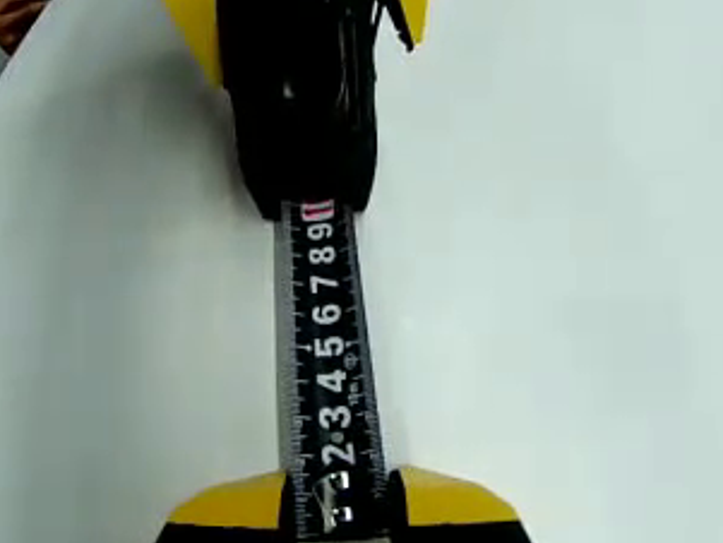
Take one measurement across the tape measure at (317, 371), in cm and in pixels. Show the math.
Actual size ≈ 2.4 cm
Endpoints: (281, 374), (370, 367)
Size in the image = √((370 − 281)² + (374 − 367)²) = 89 px
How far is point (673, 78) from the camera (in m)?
0.222
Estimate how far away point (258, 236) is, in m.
0.171
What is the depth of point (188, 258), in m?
0.167
